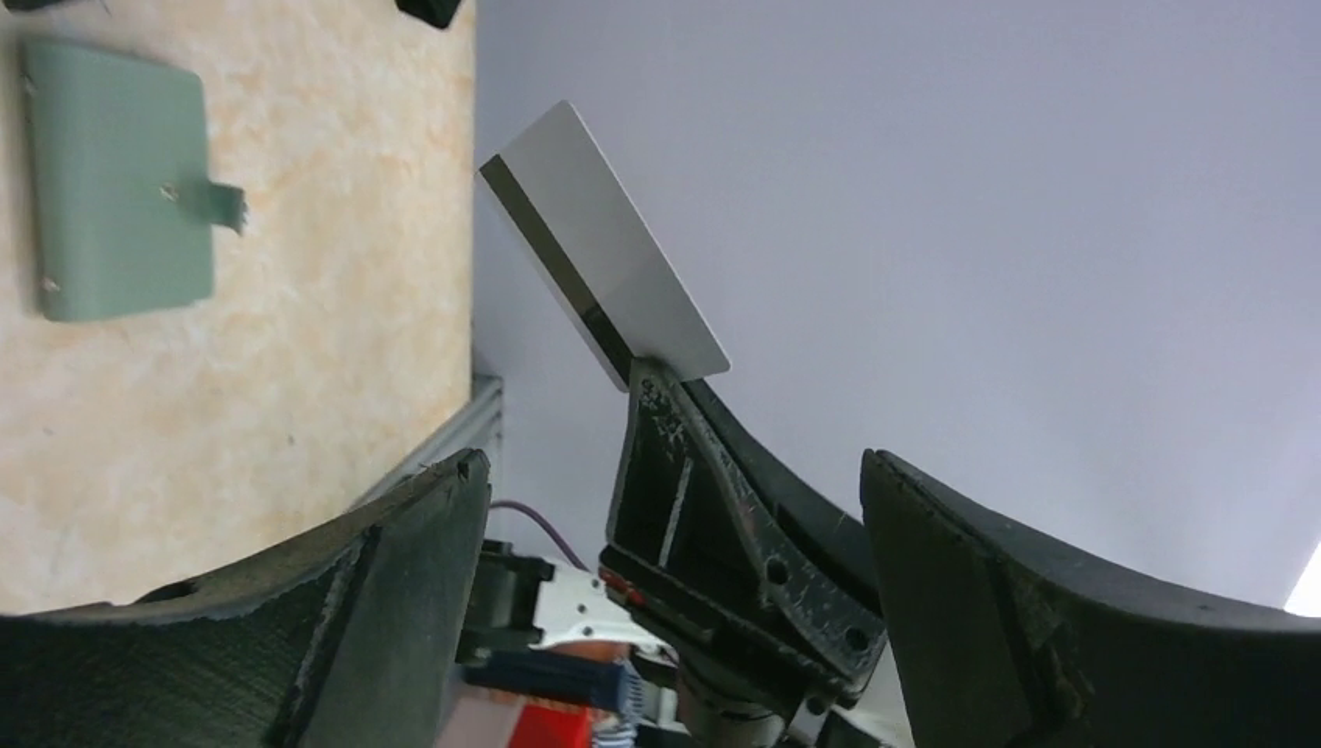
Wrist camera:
approx. length of the grey-green card holder: 10.6 centimetres
the grey-green card holder range from camera: 27.4 centimetres
